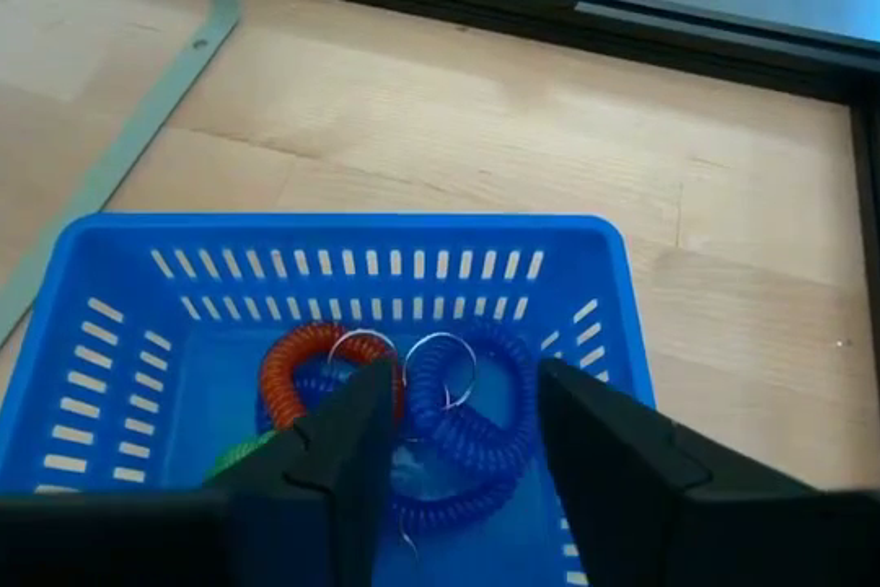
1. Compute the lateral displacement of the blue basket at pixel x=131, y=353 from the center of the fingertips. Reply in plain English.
Probably 98 mm to the left.
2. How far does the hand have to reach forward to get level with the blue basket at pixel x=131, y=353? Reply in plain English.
46 mm or so.
